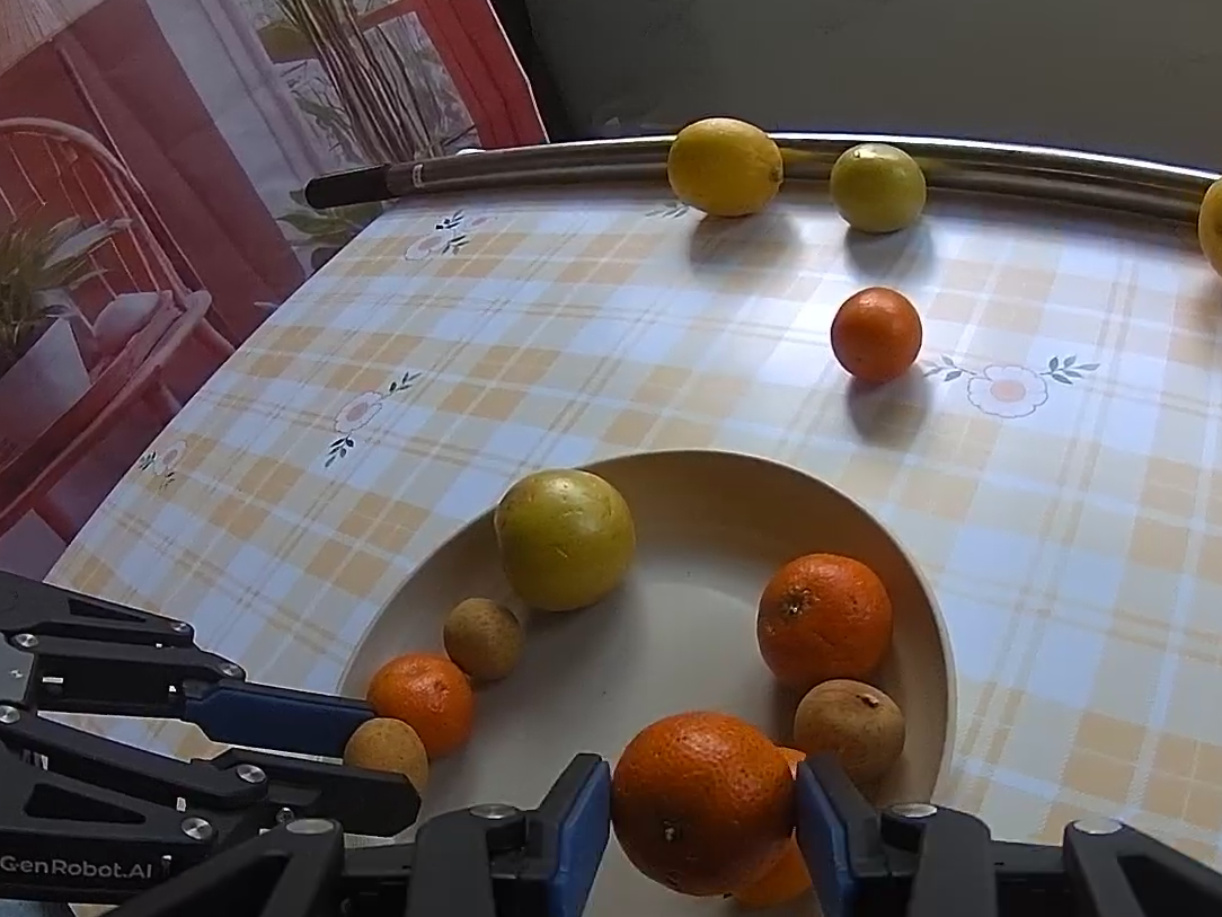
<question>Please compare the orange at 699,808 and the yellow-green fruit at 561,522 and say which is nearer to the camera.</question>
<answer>orange</answer>
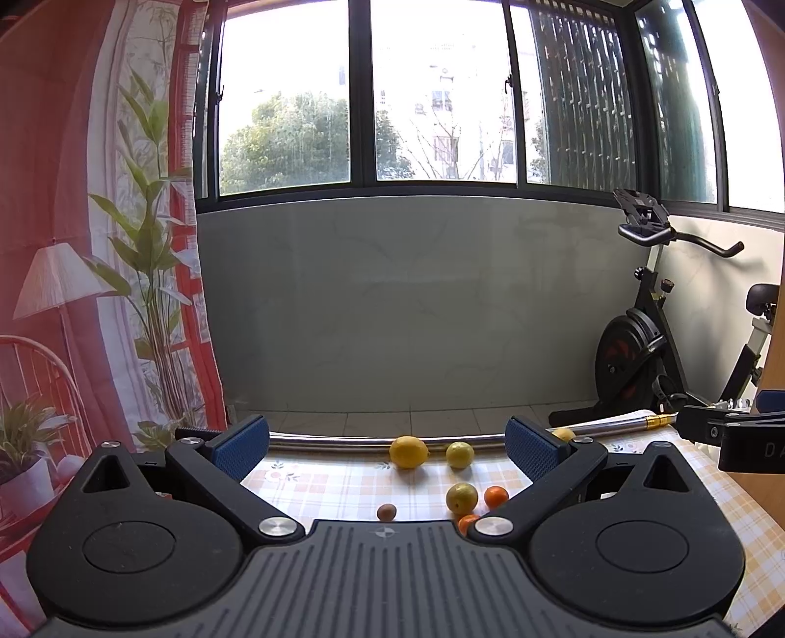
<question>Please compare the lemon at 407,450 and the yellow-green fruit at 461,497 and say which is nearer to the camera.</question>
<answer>yellow-green fruit</answer>
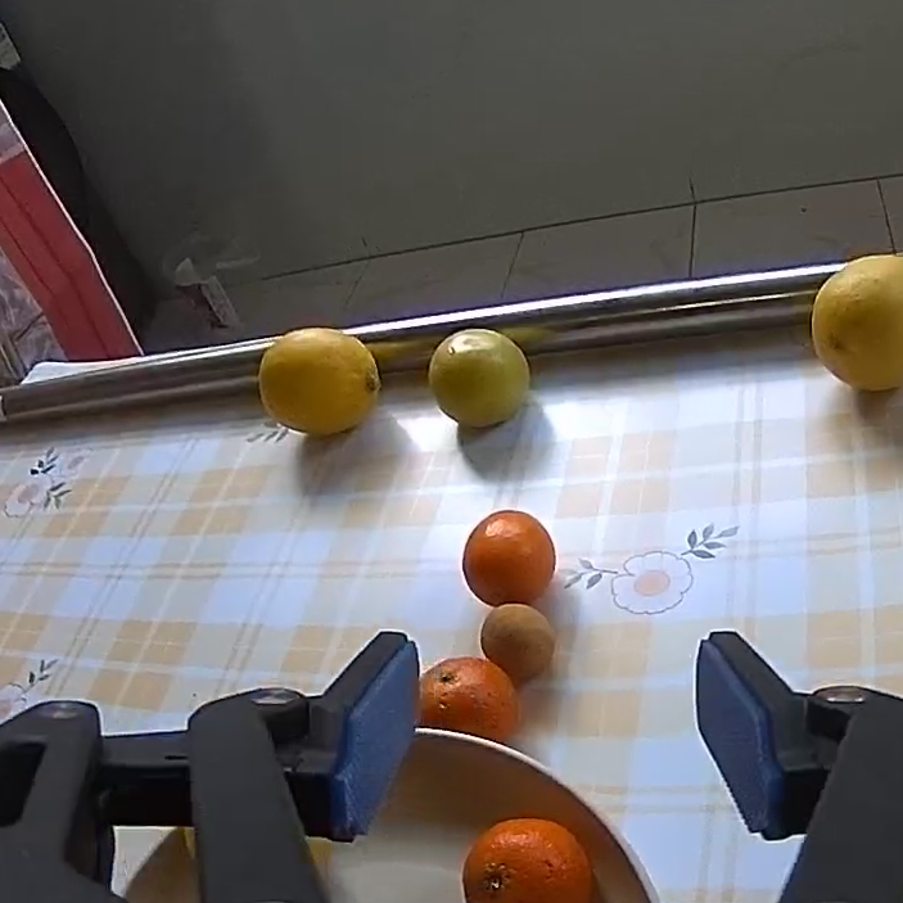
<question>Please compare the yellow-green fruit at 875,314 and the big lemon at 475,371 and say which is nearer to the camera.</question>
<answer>yellow-green fruit</answer>
